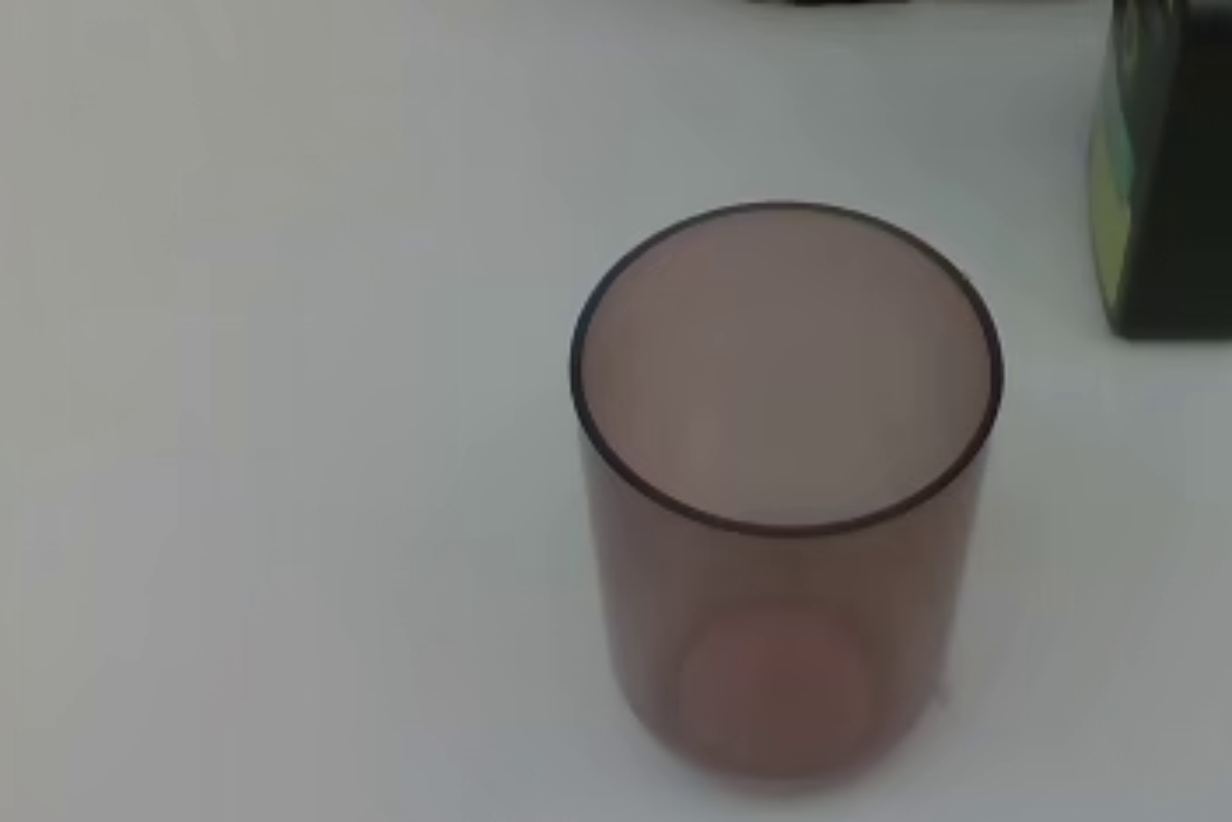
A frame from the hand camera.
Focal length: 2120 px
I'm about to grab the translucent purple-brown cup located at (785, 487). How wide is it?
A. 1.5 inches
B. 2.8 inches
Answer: B
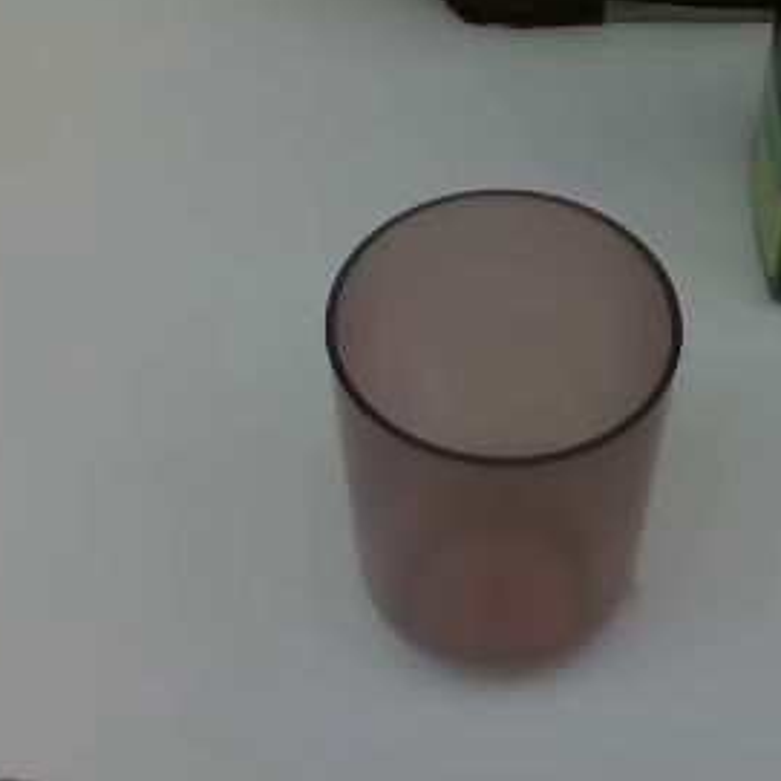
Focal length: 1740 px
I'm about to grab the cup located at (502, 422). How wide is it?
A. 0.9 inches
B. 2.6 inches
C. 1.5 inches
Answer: B
